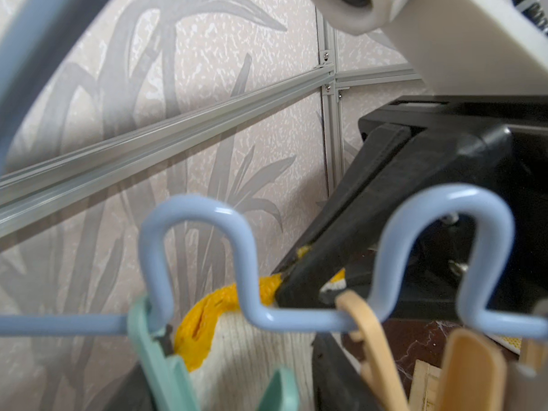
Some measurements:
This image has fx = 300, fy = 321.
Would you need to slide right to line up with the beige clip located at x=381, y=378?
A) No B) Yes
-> B
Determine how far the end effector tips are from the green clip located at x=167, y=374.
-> 3.0 cm
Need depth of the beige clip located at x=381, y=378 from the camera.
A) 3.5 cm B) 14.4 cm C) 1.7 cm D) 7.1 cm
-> D
